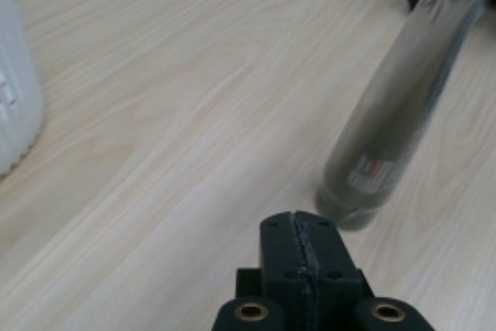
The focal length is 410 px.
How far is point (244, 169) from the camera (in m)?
0.244
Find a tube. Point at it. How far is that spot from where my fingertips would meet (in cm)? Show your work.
Where the fingertips would meet: pixel (293, 245), depth ≈ 11.4 cm
Tube: pixel (395, 115), depth ≈ 16.2 cm
Ahead = object depth - fingertip depth = 16.2 - 11.4 = 4.8 cm
Right of the fingertips ≈ 4.5 cm
Down from the fingertips ≈ -4.9 cm
Total distance = √(ahead² + right² + down²) = √(4.8² + 4.5² + (-4.9)²) = 8.2 cm
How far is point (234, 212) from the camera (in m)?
0.227
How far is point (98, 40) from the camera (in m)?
0.293
